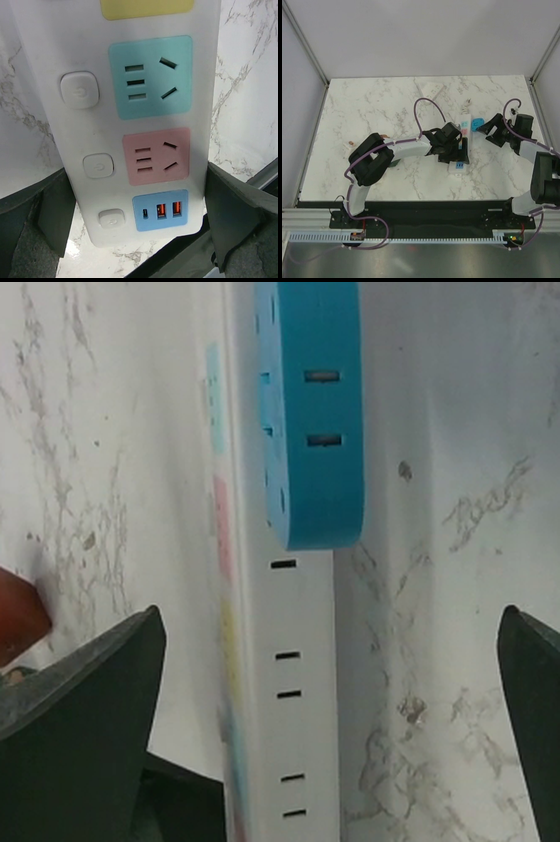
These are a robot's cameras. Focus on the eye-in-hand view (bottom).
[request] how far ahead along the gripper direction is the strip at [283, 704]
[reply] 1.4 cm.
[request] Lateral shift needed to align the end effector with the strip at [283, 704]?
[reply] Left 1.5 cm.
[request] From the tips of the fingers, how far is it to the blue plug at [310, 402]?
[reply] 5.0 cm.
